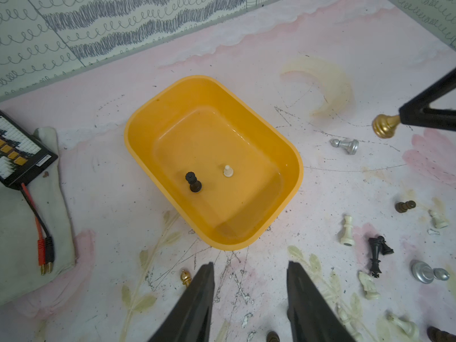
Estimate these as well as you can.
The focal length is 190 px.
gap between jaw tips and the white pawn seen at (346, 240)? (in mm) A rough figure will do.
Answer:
225 millimeters
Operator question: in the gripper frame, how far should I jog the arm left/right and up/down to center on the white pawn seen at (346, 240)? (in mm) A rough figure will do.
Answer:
135 millimeters right and 120 millimeters down
